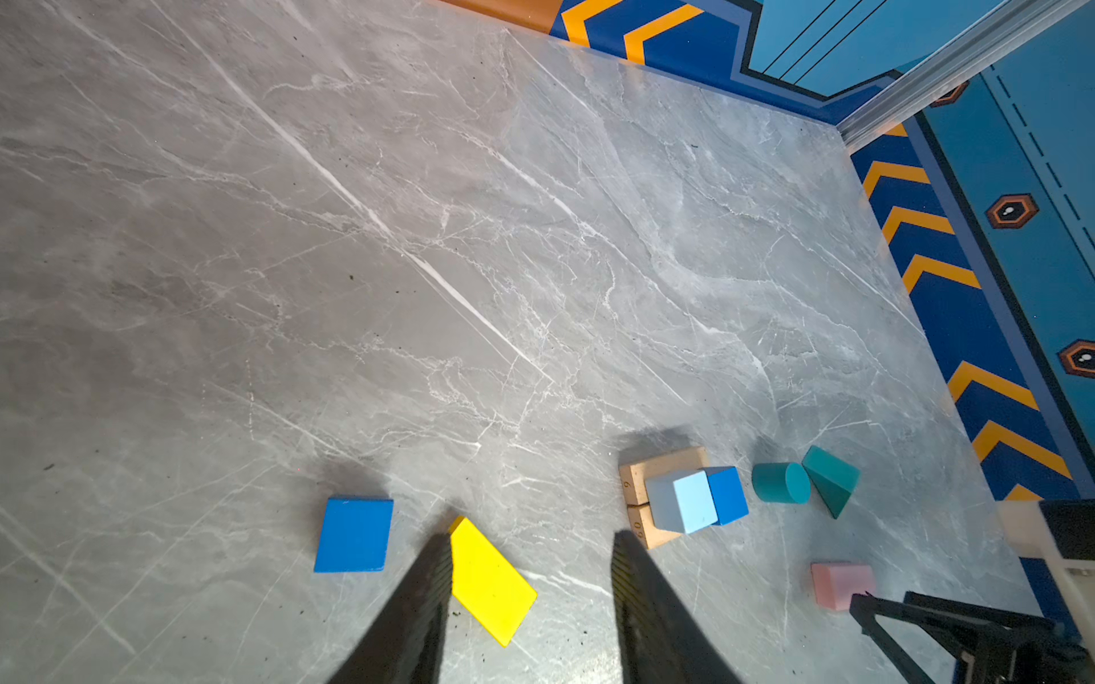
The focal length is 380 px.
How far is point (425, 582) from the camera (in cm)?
7.6
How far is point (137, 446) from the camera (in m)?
0.18
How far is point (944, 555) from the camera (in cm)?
41.6
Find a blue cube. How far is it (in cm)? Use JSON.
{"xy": [355, 518], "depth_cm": 18.3}
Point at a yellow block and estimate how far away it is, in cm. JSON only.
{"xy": [492, 590], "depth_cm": 21.2}
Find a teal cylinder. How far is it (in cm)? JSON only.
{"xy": [781, 480], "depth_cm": 30.9}
